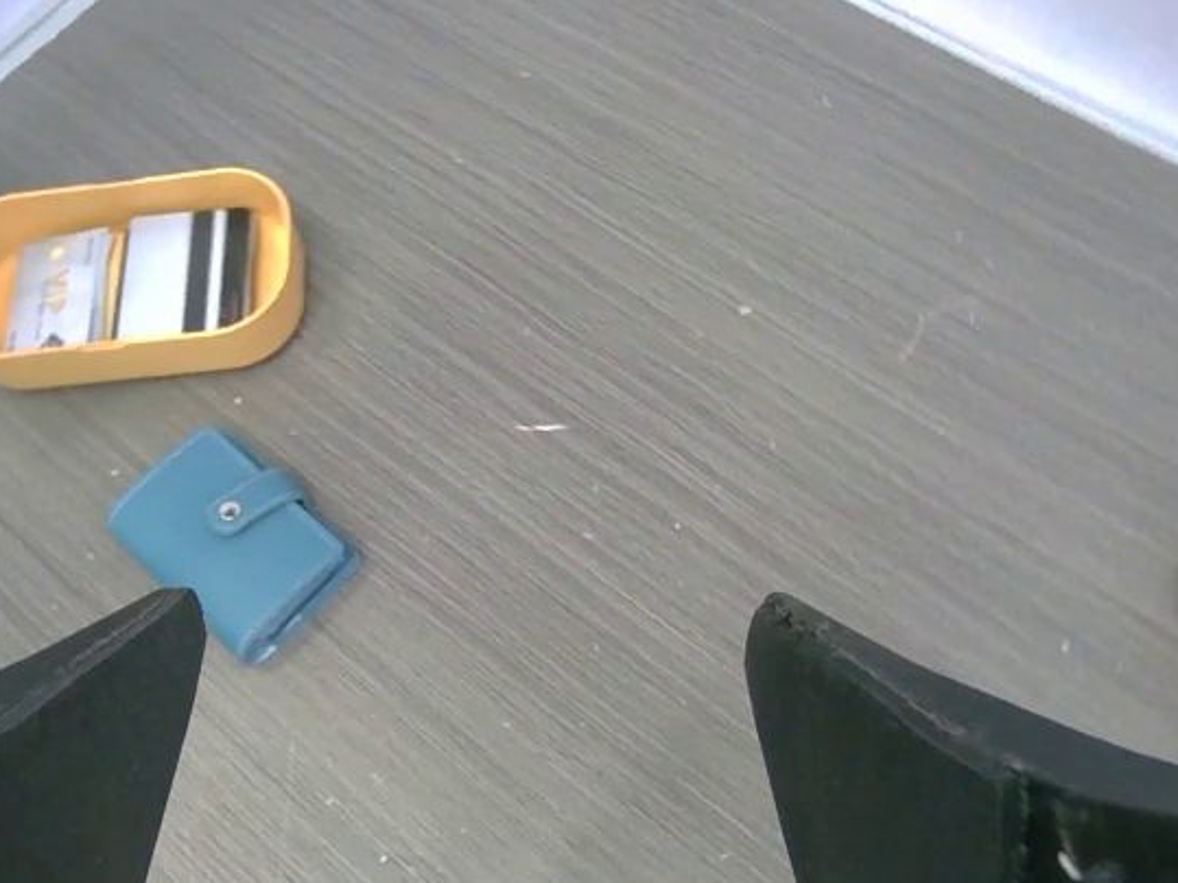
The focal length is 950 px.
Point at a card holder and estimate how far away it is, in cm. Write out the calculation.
Pixel: (215, 525)
Opposite edges: (160, 464), (311, 615)
Size in the image = √((311 - 160)² + (615 - 464)²) = 214 px
Actual size ≈ 10.6 cm
Distance = focal length × actual size / size in the image = 950 × 10.6 / 214 = 47.1 cm
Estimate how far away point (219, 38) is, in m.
0.59
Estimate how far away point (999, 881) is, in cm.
7.7
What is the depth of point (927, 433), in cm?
45.4
